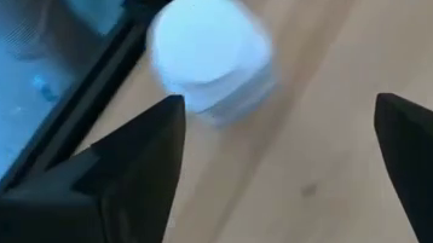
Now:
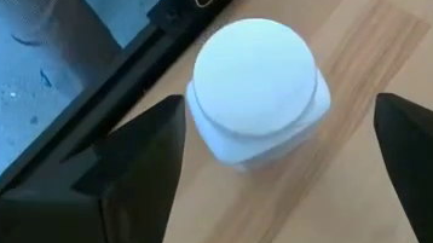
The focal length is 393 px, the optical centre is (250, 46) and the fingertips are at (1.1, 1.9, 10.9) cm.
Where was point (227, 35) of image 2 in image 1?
[175, 11]
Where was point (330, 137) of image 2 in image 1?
[293, 84]
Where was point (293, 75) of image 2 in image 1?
[234, 35]
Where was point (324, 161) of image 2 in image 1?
[290, 103]
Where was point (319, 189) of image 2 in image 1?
[287, 131]
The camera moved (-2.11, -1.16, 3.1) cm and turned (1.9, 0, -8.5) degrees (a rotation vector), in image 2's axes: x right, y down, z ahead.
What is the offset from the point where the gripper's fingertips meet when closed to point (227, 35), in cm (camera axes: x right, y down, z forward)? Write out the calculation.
In image 1: (175, 11)
Lens distortion: small
Corrected for the turn = (175, 11) rotated by (-1.9, 0, 8.5) degrees = (180, 13)
Parallax in x = 180 - 227 = -47 px
Pixels from centre = 180 - 250 = -70 px
Depth = (focal length * move right - pixels from centre * move ahead) / parallax = (393 * (-2.11) - (-70) * 3.1) / (-47) = (-829.23 - (-217)) / (-47) = -612.23 / (-47) = 13.0 cm
Right of the camera = (x - centre x) * depth / focal length = (227 - 250) * 13.0 / 393 = -0.8 cm
Down from the camera = (y - centre y) * depth / focal length = (35 - 46) * 13.0 / 393 = -0.4 cm
From the fingertips = (right, down, depth) - fingertips = (-0.8, -0.4, 13.0) - (1.1, 1.9, 10.9) = (-1.9, -2.3, 2.1) cm
Is that point where the fingertips would close? no
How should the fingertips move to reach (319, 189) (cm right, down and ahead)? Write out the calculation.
In image 1: (287, 131)
Lens distortion: small
Corrected for the turn = (287, 131) rotated by (-1.9, 0, 8.5) degrees = (273, 149)
Parallax in x = 273 - 319 = -46 px
Pixels from centre = 273 - 250 = 23 px
Depth = (focal length * move right - pixels from centre * move ahead) / parallax = (393 * (-2.11) - 23 * 3.1) / (-46) = (-829.23 - 71.3) / (-46) = -900.53 / (-46) = 19.6 cm
Right of the camera = (x - centre x) * depth / focal length = (319 - 250) * 19.6 / 393 = 3.4 cm
Down from the camera = (y - centre y) * depth / focal length = (189 - 46) * 19.6 / 393 = 7.1 cm
From the fingertips = (right, down, depth) - fingertips = (3.4, 7.1, 19.6) - (1.1, 1.9, 10.9) = (2.3, 5.2, 8.7) cm
Is that point where the fingertips would close? no
